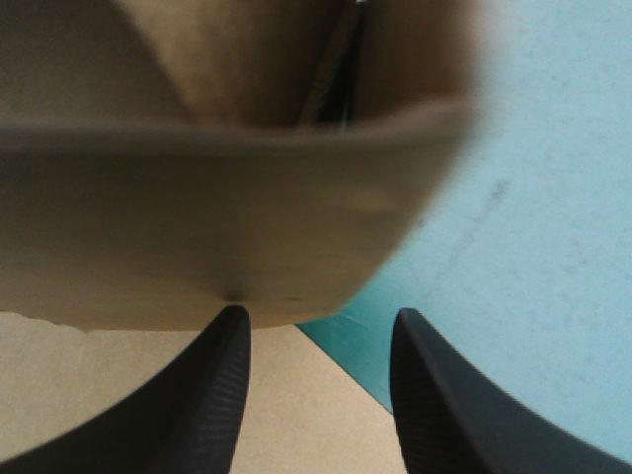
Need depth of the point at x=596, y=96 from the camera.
That's 22.6 centimetres.
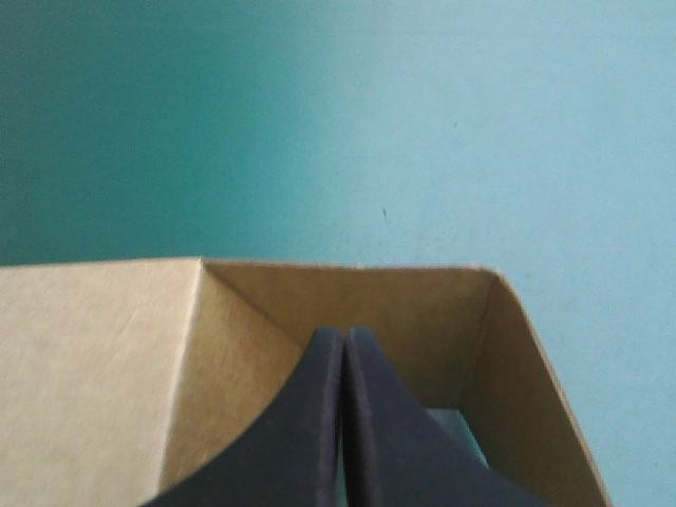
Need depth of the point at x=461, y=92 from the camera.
That's 41.5 centimetres.
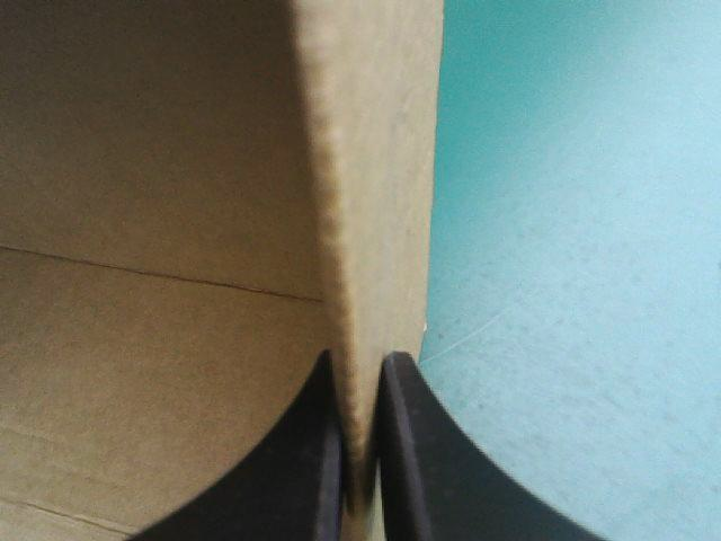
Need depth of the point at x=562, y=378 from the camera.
That's 22.0 centimetres.
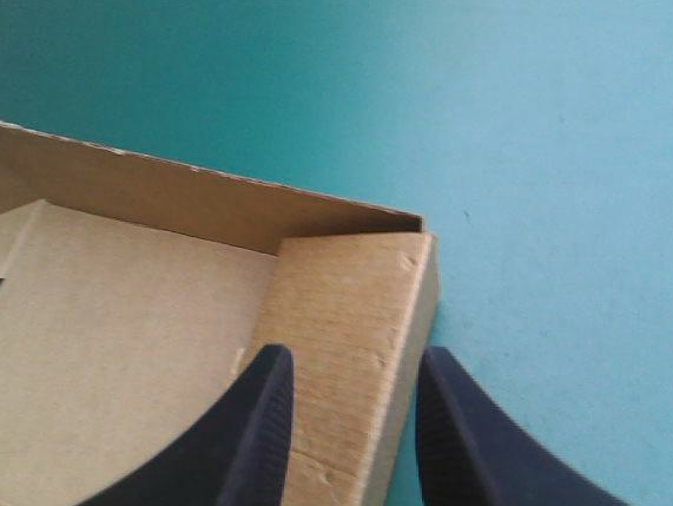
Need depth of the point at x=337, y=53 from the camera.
That's 42.2 centimetres.
